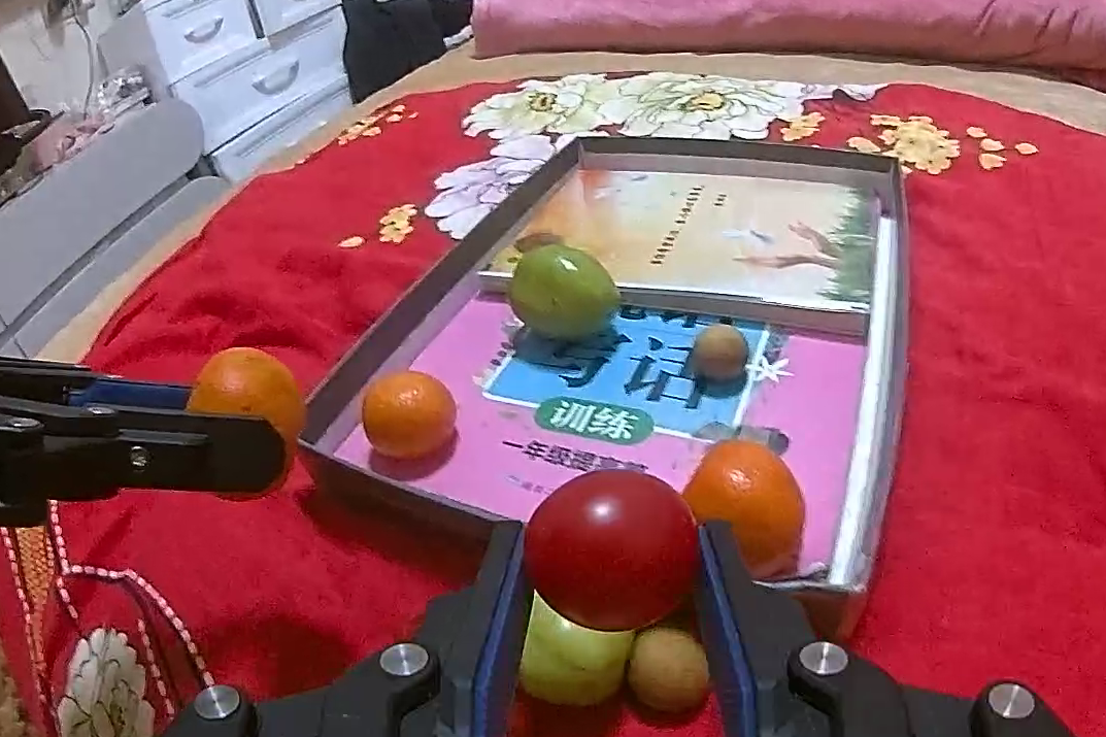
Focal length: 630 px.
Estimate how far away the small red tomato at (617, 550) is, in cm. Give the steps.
Real size ≈ 3.0 cm
Edges: (525, 550), (698, 550)
Size in the image = 698 − 525 = 173 px
Depth = focal length × real size / size in the image = 630 × 3.0 / 173 = 10.9 cm
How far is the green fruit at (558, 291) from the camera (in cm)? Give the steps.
Real size ≈ 5.1 cm
Edges: (512, 274), (614, 312)
Size in the image = √((614 − 512)² + (312 − 274)²) = 109 px
Depth = focal length × real size / size in the image = 630 × 5.1 / 109 = 29.5 cm
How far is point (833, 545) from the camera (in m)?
0.197
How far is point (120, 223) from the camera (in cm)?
94.7
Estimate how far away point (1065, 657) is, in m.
0.146
